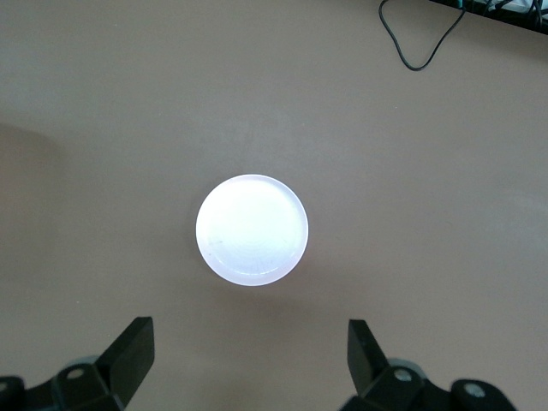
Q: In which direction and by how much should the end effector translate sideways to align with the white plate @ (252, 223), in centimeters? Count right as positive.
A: -2.6
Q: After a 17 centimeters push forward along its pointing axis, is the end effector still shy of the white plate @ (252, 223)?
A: yes
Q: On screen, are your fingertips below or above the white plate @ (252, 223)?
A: below
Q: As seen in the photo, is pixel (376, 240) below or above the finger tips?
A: above
